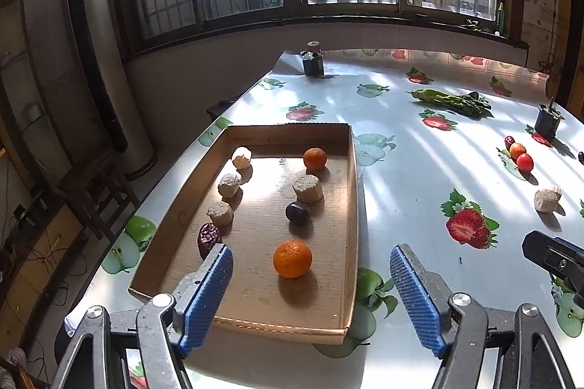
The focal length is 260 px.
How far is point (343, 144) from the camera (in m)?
0.391
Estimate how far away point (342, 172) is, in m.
0.348
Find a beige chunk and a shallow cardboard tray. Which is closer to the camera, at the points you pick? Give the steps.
Beige chunk: at (307, 187), depth ≈ 29.3 cm
Shallow cardboard tray: at (309, 308), depth ≈ 20.6 cm
Comparison: 20.6 < 29.3
Answer: shallow cardboard tray
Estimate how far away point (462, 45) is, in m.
1.058
